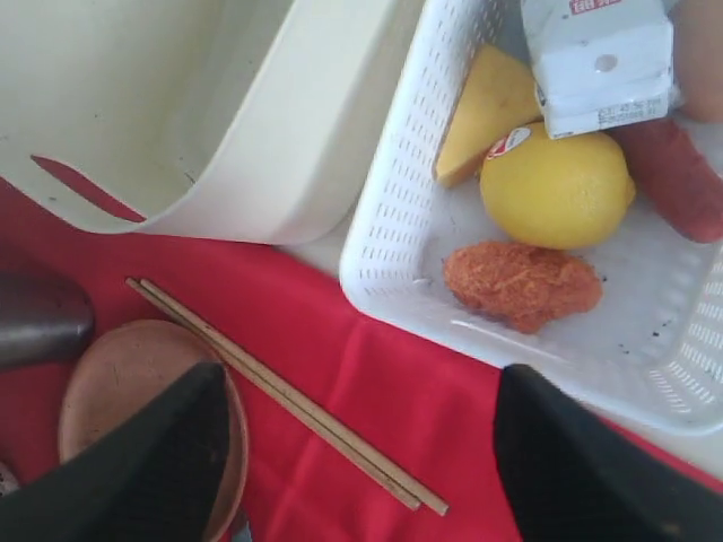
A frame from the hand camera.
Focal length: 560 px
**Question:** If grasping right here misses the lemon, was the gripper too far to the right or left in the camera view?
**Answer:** left

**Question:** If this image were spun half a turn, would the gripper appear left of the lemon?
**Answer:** no

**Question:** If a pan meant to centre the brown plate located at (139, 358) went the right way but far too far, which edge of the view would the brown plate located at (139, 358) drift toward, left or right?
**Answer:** right

